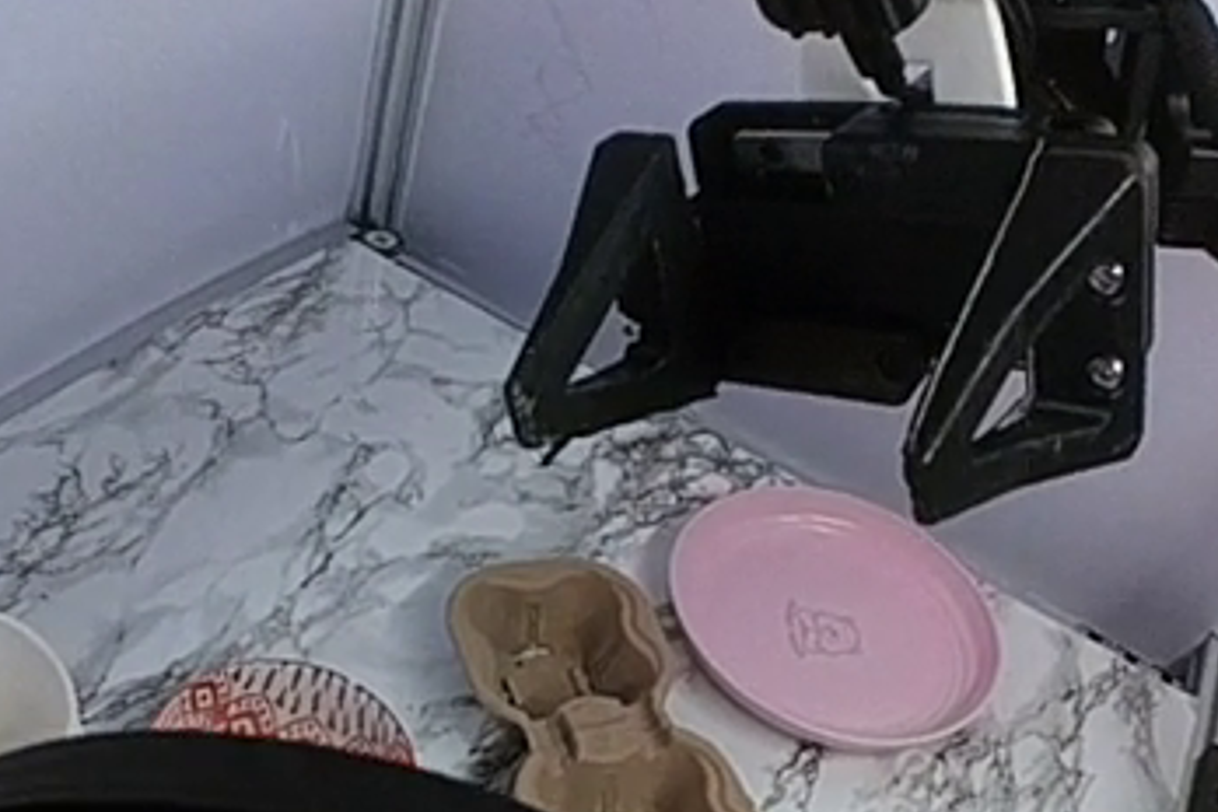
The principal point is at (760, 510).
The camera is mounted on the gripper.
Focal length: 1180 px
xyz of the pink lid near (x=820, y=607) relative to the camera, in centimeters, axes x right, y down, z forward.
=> (3.5, 5.7, 69.3)
